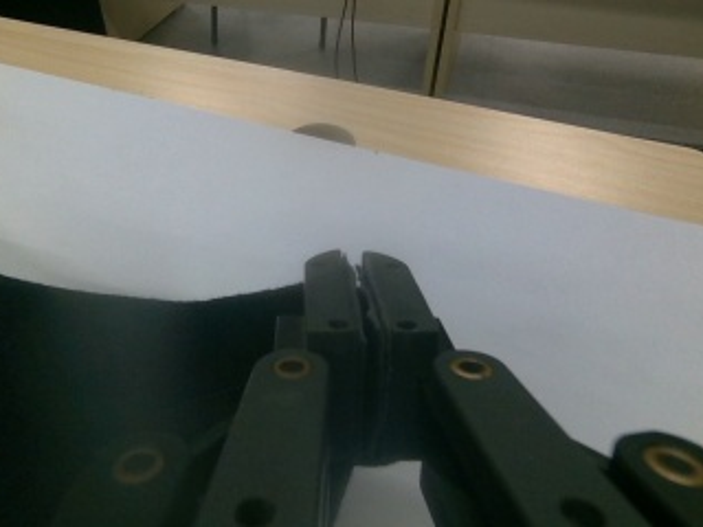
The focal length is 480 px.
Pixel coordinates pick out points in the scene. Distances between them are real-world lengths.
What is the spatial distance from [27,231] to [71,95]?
5.38 inches

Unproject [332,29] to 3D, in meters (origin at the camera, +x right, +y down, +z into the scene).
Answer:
(-0.075, -0.905, 1.837)

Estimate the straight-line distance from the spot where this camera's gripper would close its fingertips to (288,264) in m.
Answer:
0.121

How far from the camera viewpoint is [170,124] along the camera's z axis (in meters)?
0.302

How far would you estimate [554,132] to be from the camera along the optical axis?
0.337 meters

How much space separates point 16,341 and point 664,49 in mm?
1487

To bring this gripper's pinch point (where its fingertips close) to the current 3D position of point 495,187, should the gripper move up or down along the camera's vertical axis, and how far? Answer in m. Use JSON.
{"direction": "up", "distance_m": 0.048}

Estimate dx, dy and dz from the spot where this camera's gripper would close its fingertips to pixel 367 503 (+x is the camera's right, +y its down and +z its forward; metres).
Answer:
(0.007, 0.076, 0.050)

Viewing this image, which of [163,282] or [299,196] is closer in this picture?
[163,282]

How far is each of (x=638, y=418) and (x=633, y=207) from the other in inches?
5.88

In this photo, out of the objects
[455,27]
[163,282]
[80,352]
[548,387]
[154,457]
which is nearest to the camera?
[154,457]

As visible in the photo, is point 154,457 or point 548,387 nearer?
point 154,457

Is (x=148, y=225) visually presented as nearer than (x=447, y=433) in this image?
No

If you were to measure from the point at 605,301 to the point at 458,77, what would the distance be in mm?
1555

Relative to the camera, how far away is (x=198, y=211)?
251 millimetres

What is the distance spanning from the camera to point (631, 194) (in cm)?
29.8

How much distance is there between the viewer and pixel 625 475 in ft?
0.185

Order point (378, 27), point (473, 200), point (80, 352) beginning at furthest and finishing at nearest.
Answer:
point (378, 27), point (473, 200), point (80, 352)

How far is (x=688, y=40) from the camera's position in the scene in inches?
47.21

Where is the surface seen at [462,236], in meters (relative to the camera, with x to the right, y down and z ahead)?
(0.055, -0.014, 0.244)

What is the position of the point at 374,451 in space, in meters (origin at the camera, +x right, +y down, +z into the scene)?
(0.004, 0.032, 0.083)

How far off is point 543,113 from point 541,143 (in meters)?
1.302

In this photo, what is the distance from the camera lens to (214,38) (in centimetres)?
180.7

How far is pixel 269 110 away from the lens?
13.86 inches

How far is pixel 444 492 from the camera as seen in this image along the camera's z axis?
0.225 feet

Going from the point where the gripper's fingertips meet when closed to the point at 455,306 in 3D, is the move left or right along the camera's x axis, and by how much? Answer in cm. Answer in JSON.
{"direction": "right", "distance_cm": 4.7}
